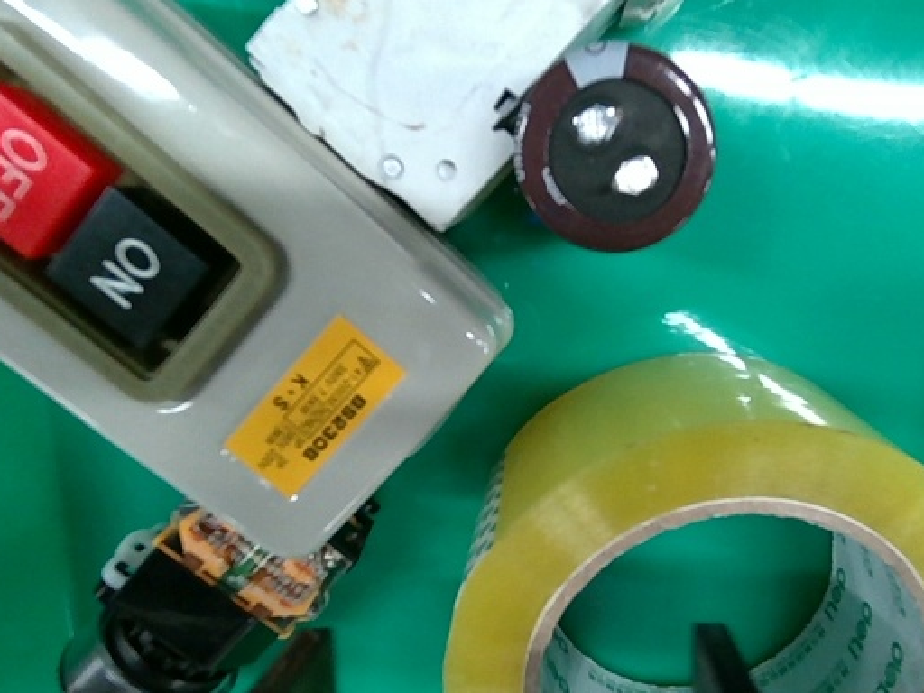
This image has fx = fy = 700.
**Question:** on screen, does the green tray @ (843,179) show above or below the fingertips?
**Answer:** above

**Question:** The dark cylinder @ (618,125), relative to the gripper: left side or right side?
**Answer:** right

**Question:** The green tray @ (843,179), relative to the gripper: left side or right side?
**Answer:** right

